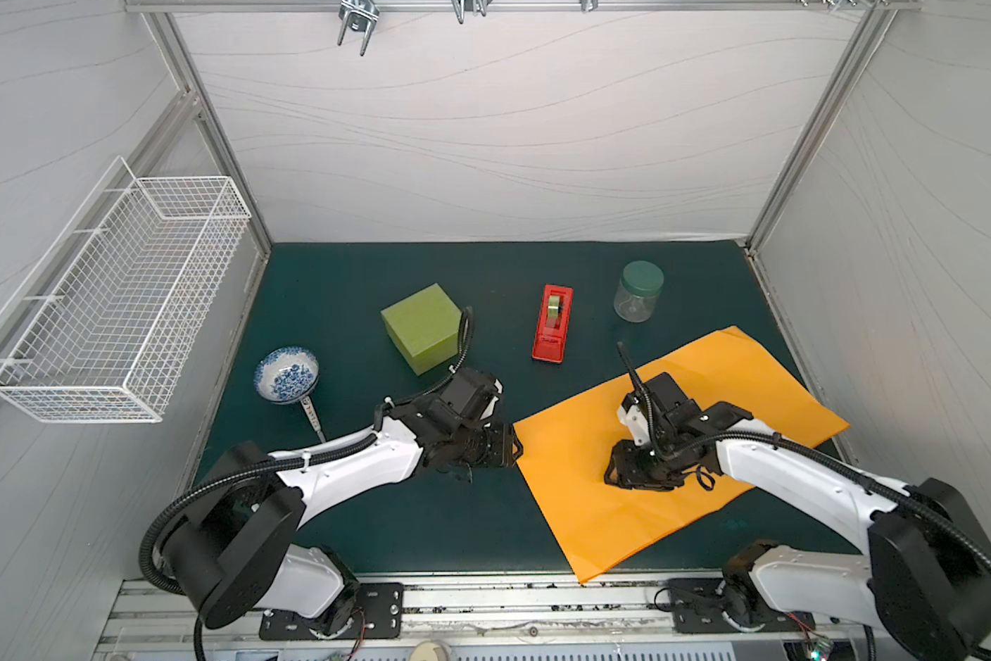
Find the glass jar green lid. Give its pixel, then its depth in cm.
(638, 286), 103.5 cm
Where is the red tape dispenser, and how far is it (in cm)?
(551, 343), 98.8 cm
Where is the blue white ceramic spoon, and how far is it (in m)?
(284, 375), 0.998 m
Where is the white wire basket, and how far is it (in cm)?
(101, 326), 69.6 cm
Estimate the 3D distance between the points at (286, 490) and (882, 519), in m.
0.522
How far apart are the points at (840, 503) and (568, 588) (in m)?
0.444
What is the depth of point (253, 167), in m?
1.101
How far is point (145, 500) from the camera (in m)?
0.826
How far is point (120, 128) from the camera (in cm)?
79.5
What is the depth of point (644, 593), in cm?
79.0
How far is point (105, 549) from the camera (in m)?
0.738
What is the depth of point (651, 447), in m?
0.752
